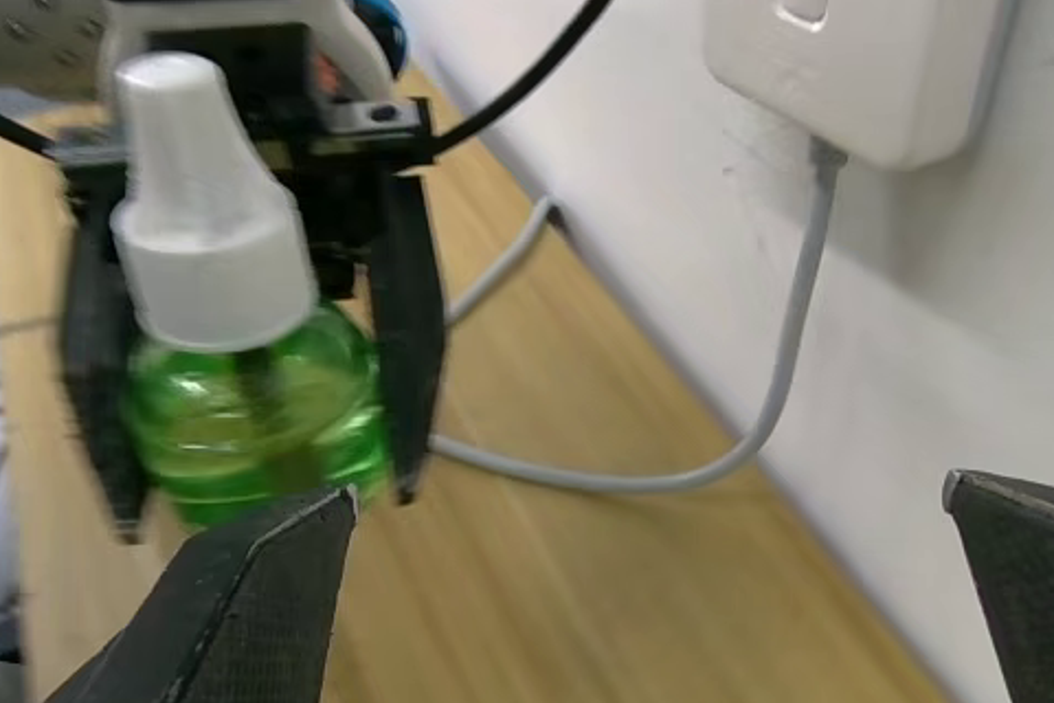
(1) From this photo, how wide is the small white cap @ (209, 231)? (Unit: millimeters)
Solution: 25 millimeters.
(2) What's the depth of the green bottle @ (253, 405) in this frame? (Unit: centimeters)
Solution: 14.4 centimeters.
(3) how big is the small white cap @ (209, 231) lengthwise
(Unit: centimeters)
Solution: 4.5 centimeters.
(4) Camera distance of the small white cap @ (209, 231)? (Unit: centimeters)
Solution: 12.7 centimeters.
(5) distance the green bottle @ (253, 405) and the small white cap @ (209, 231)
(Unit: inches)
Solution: 1.2 inches.
